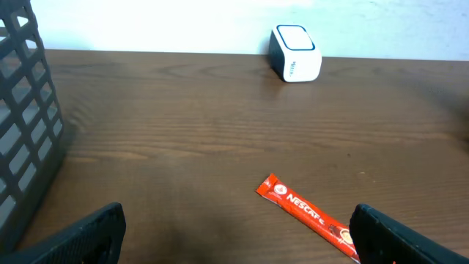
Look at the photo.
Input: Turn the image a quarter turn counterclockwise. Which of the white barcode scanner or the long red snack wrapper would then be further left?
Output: the white barcode scanner
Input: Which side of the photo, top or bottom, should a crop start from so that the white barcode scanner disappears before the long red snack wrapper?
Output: top
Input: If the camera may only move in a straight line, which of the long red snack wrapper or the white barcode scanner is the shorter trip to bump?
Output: the long red snack wrapper
